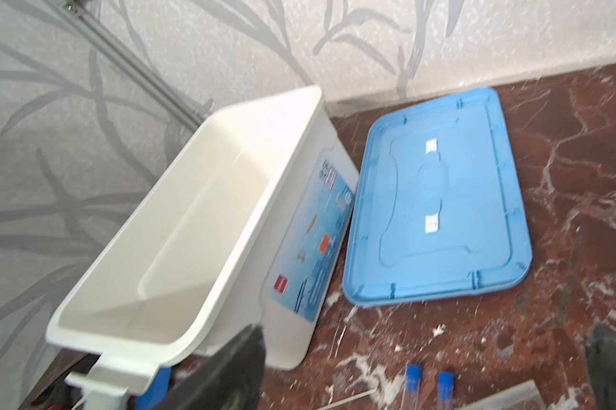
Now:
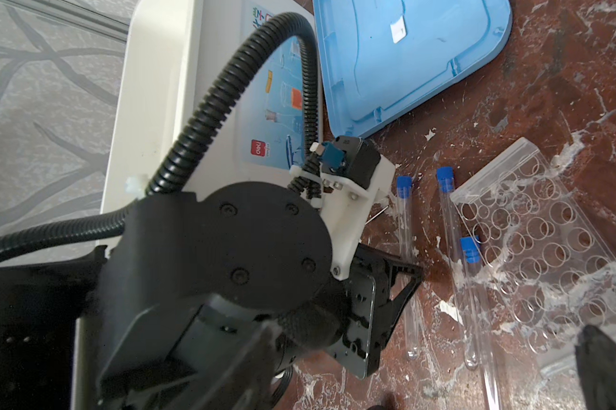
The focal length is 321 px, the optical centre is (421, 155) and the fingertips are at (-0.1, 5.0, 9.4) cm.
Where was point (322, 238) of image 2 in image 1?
out of view
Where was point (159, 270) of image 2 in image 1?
out of view
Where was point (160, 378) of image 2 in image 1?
out of view
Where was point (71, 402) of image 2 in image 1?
out of view
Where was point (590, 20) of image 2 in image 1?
[590, 293]
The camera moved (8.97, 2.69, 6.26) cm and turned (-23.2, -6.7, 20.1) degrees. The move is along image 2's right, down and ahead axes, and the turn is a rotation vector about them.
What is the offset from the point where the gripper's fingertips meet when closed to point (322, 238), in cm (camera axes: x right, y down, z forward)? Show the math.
Match in image 1: out of view, so can't triangulate
Depth by eye ≈ 15.0 cm
Right of the camera ≈ -4.6 cm
Down from the camera ≈ 3.6 cm
From the fingertips = (right, down, depth) - fingertips = (-4.6, 3.6, 15.0) - (-0.1, 5.0, 9.4) = (-4.5, -1.4, 5.6) cm
Between the fingers? no
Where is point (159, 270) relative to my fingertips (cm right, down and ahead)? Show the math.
Match in image 1: out of view, so can't triangulate
Depth by eye ≈ 10.3 cm
Right of the camera ≈ -8.4 cm
Down from the camera ≈ 3.4 cm
From the fingertips = (right, down, depth) - fingertips = (-8.4, 3.4, 10.3) - (-0.1, 5.0, 9.4) = (-8.3, -1.6, 0.9) cm
Between the fingers? no
